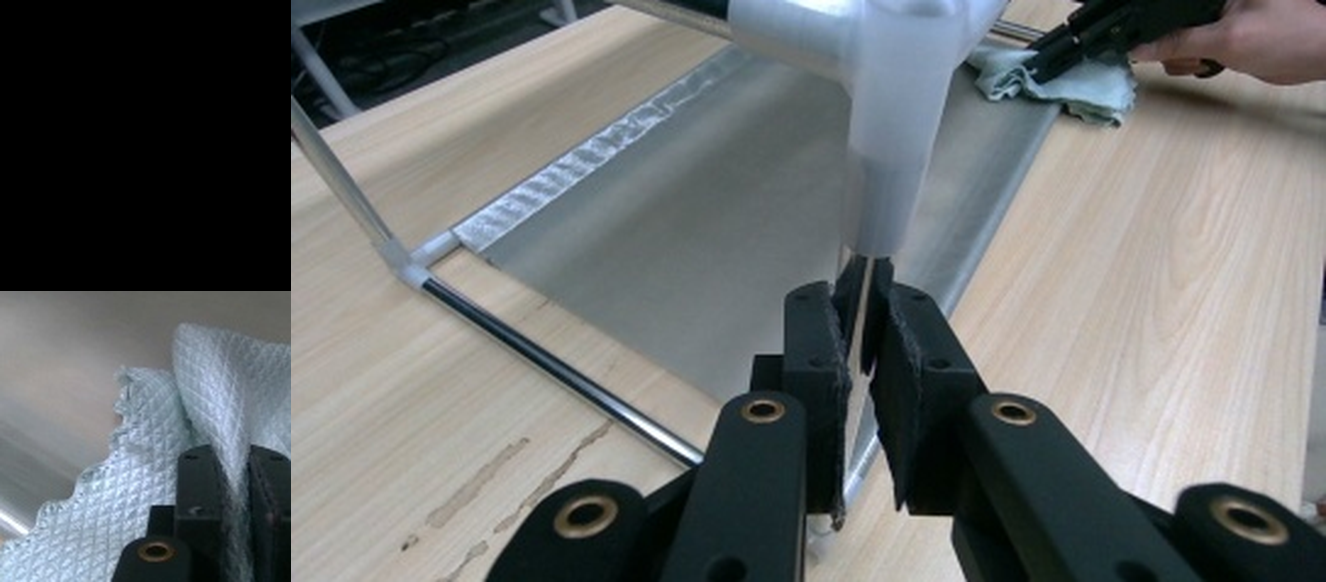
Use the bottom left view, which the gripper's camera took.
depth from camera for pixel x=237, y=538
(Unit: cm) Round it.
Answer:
Approx. 8 centimetres
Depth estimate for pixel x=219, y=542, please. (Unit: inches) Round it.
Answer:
Approx. 3 inches
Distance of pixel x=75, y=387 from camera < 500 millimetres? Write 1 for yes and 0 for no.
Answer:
1
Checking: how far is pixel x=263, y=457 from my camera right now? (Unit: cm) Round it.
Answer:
Approx. 9 centimetres
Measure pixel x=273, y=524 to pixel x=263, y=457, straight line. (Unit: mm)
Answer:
Approx. 24 millimetres
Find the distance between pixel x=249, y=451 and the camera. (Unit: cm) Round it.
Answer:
Approx. 9 centimetres
